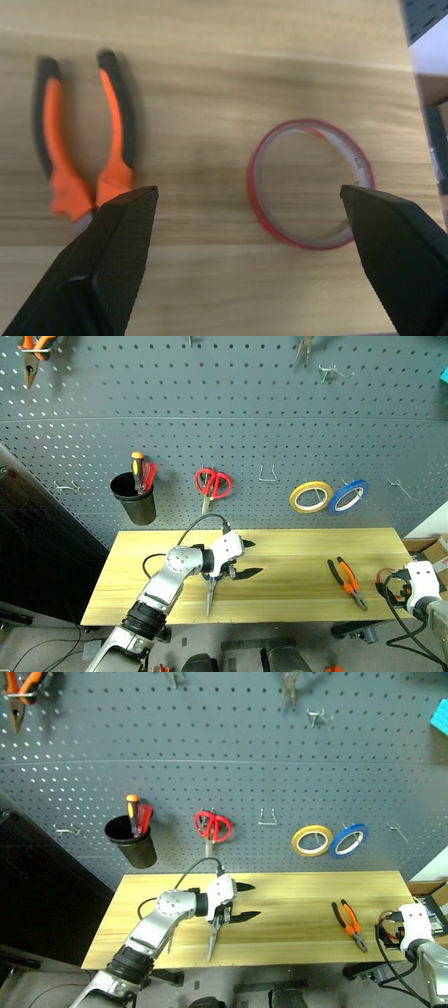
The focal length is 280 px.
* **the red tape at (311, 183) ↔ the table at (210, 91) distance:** 88 mm
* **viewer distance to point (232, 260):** 153 mm
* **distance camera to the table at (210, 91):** 181 mm
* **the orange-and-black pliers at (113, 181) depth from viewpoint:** 139 mm
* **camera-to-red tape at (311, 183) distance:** 174 mm
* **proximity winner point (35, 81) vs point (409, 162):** Point (35, 81)
